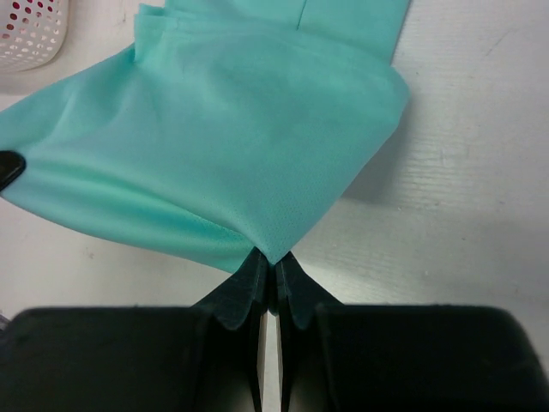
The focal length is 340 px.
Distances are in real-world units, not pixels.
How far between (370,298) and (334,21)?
213 mm

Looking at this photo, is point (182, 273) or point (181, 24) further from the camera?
point (182, 273)

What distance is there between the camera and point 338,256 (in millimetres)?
266

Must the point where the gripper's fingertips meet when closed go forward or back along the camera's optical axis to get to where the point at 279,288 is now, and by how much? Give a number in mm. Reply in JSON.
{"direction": "back", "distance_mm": 55}

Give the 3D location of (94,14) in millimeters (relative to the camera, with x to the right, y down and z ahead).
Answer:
(-216, -232, 406)

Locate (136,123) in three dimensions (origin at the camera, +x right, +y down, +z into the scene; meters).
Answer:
(-0.091, -0.055, 0.226)

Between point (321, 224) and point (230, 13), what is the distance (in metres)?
0.193

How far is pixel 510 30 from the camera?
0.215 m

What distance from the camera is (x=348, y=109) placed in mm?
218

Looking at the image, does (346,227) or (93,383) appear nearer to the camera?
(93,383)

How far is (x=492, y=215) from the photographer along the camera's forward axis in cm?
21.9

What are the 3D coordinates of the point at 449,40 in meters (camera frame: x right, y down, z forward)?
(0.122, -0.114, 0.232)

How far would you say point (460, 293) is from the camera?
22.7 cm

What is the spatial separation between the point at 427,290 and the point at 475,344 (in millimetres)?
230

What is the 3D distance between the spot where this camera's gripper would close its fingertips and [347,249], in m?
0.130

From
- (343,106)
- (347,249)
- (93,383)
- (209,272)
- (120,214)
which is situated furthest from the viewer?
(209,272)

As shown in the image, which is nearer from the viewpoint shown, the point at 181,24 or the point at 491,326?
the point at 491,326

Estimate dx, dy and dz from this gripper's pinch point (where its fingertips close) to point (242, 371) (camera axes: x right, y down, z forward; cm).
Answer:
(-0.3, 1.2, -8.7)

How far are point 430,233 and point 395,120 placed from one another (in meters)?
0.082

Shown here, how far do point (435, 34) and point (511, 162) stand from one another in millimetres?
103

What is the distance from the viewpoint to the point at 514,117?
214 millimetres

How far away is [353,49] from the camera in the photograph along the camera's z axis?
240 mm

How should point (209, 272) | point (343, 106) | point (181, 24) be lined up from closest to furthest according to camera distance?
point (343, 106), point (181, 24), point (209, 272)

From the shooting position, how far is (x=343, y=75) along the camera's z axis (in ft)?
0.760

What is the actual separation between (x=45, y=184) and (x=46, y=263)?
0.293 meters

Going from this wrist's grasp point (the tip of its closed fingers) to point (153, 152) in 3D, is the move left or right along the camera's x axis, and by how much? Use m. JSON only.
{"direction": "left", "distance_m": 0.070}

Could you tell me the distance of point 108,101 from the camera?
9.59 inches
